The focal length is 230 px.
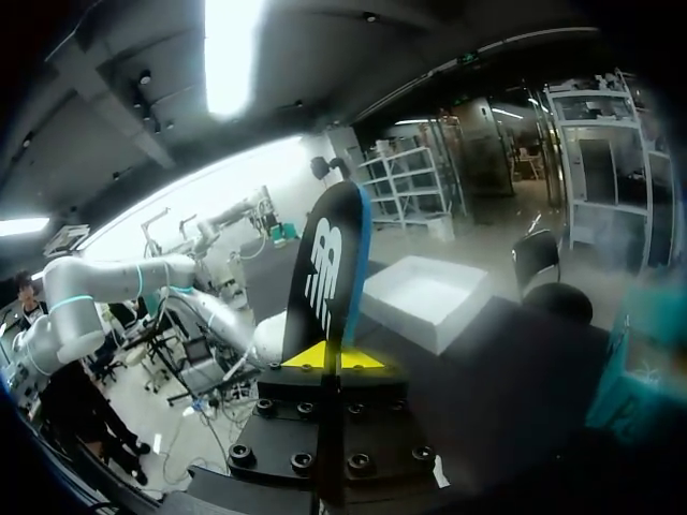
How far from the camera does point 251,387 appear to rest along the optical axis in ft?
5.082

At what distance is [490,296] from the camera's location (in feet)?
1.924

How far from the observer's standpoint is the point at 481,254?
2.344m

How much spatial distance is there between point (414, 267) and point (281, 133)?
4766mm

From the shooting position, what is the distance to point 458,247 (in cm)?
274.7

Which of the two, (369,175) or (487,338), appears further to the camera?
(369,175)

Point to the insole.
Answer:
(327, 269)

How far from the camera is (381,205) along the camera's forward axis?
16.267 ft

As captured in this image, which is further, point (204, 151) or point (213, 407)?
point (204, 151)

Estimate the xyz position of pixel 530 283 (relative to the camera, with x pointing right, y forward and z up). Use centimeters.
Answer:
(90.0, 75.7, -10.9)

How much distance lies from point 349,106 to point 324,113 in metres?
0.699

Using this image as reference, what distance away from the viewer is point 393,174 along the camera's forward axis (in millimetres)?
4077

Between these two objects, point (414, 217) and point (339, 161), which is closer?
point (414, 217)

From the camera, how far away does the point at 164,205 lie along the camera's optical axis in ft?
12.003

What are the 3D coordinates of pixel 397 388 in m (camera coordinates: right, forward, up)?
(0.023, 0.072, -0.047)

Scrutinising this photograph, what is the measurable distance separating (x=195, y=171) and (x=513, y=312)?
17.043 ft

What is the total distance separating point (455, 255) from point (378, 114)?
3.936m

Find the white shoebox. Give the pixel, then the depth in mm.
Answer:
(424, 302), 707 mm

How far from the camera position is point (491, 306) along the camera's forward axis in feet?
1.839
